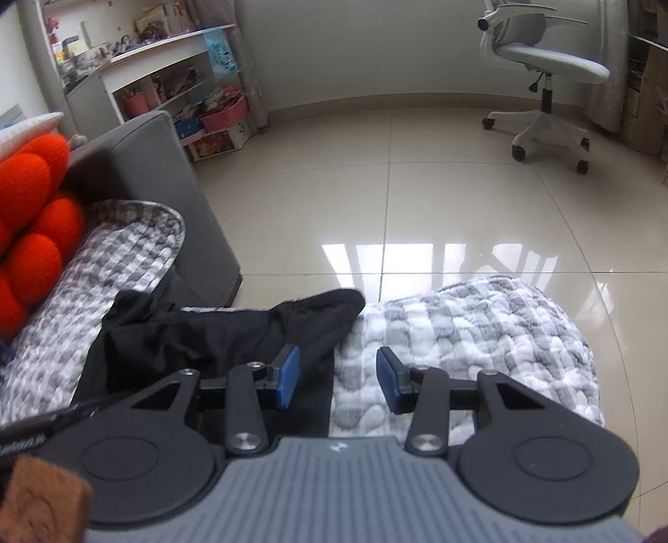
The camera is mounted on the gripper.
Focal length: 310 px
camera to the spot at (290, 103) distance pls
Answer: approximately 172 cm
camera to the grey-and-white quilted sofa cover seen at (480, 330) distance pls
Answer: approximately 20 cm
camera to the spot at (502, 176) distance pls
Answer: approximately 100 cm
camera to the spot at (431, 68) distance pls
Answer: approximately 142 cm
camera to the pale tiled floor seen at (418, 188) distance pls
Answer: approximately 102 cm
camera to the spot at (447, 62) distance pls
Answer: approximately 137 cm
